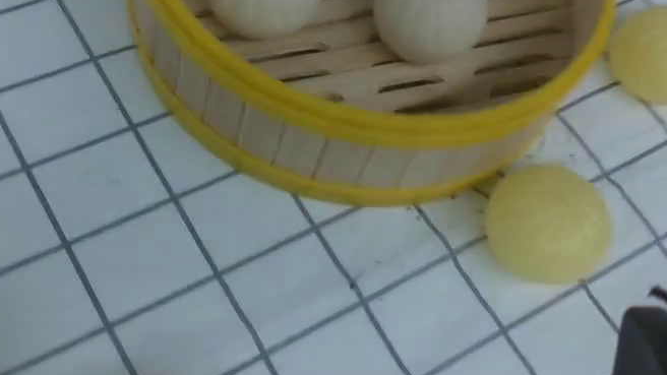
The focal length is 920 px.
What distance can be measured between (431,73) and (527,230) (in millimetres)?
80

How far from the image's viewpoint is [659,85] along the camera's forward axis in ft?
1.471

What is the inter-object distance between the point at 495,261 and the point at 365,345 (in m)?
0.073

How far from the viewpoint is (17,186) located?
0.374 meters

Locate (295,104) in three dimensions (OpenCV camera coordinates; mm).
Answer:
(-14, -32, 347)

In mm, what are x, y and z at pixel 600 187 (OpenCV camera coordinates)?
(127, 0, 439)

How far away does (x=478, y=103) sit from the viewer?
1.302 feet

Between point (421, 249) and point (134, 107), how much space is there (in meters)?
0.141

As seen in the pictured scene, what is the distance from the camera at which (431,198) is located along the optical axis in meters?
0.409

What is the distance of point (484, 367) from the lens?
0.380 metres

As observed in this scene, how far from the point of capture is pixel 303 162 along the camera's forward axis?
379mm

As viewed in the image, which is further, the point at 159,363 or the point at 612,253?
the point at 612,253

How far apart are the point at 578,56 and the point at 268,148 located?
0.447 ft

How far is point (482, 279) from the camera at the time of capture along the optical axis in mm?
400

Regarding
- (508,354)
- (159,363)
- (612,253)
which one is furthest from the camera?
(612,253)

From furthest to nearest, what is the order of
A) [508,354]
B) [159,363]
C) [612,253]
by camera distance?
[612,253]
[508,354]
[159,363]

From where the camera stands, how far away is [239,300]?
14.64 inches

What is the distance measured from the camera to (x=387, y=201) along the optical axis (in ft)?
1.321

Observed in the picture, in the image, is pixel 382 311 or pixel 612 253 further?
pixel 612 253

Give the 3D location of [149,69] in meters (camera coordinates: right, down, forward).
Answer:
(-0.081, -0.052, 0.401)

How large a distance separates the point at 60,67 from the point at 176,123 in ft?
0.188

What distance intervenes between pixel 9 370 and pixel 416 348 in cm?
15.7

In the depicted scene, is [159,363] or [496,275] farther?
[496,275]
